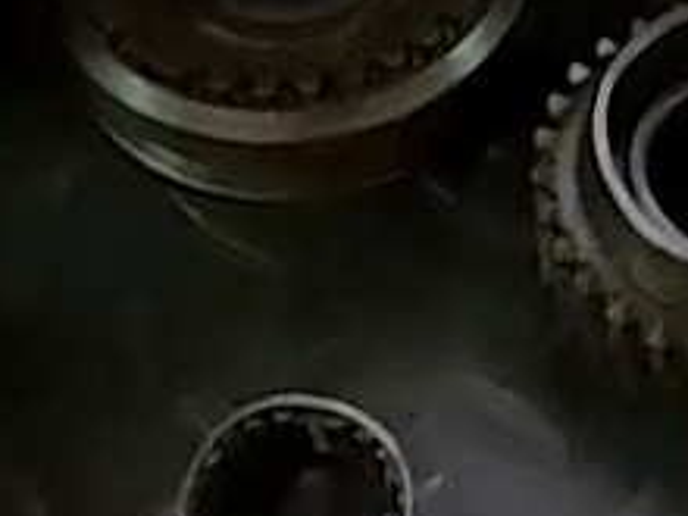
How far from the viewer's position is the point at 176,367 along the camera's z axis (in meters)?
0.28

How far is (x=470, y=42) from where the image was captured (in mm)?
282

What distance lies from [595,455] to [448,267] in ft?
0.13

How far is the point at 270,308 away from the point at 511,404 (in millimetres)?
41

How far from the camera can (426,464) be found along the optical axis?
27.0cm

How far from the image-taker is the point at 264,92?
0.908 feet

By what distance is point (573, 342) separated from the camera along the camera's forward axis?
0.28 meters

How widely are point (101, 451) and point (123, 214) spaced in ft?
0.14

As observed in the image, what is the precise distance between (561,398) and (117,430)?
68 millimetres

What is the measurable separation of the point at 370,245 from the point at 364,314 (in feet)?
0.04

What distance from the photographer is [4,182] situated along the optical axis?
301 mm

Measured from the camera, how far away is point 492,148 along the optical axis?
0.970 ft

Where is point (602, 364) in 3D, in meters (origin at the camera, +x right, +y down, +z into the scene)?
(0.040, 0.016, 0.273)

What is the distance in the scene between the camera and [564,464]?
0.27 metres

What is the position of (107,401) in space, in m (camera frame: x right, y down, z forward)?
(-0.036, 0.022, 0.277)

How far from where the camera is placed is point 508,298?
28.3 cm

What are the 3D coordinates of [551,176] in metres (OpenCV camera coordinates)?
(0.032, -0.013, 0.271)

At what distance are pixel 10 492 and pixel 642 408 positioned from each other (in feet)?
0.32
